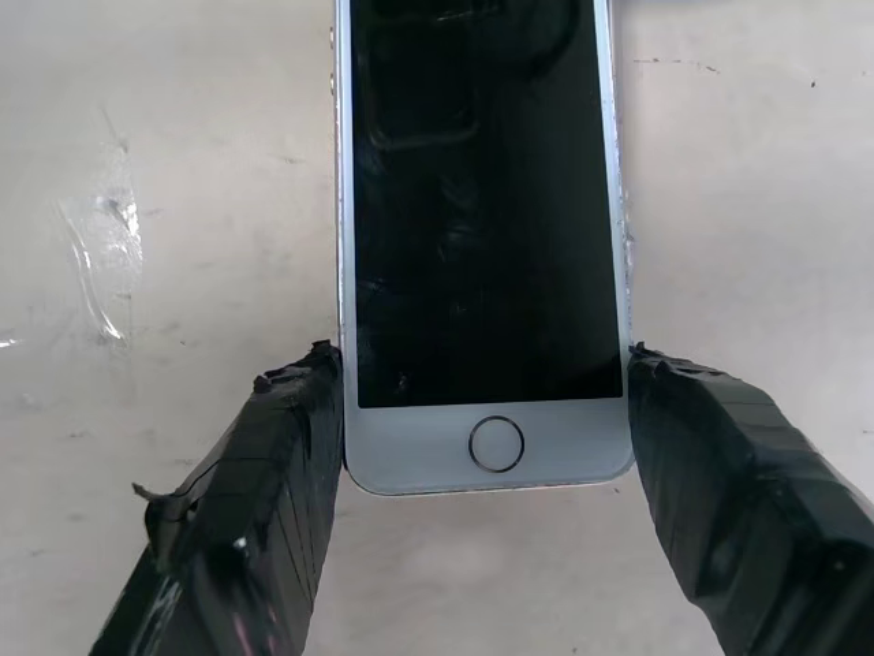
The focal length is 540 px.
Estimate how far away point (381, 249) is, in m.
0.102
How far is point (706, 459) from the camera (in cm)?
7.0
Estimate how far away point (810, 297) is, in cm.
12.0
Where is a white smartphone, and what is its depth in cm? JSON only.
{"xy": [484, 304], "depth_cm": 10.0}
